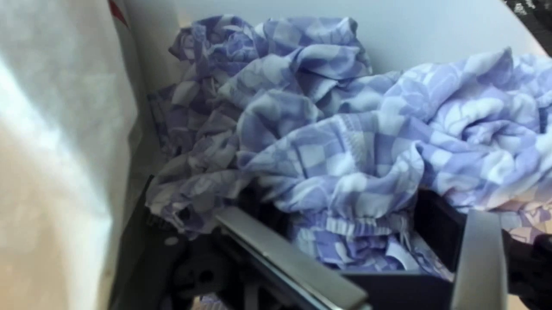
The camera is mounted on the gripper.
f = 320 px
1. Work out how far the spot at (x=461, y=19) is from the camera's viewpoint.
0.204 m
2. How much distance separates the camera from the spot at (x=167, y=28)?
0.208 m
3. From this vantage point, how far off is the spot at (x=152, y=55)?
0.212 m
4. Q: distance between the spot at (x=355, y=13) and the spot at (x=475, y=43)?
0.081 m
5. What is the depth value of the spot at (x=355, y=13)?
0.205 m
6. what's the real distance the spot at (x=152, y=55) to the spot at (x=167, y=28)
0.021 m
7. How far back from the lens is the spot at (x=425, y=32)?
0.207 m
8. Compute the depth of the spot at (x=421, y=22) in camera coordinates.
0.206 m
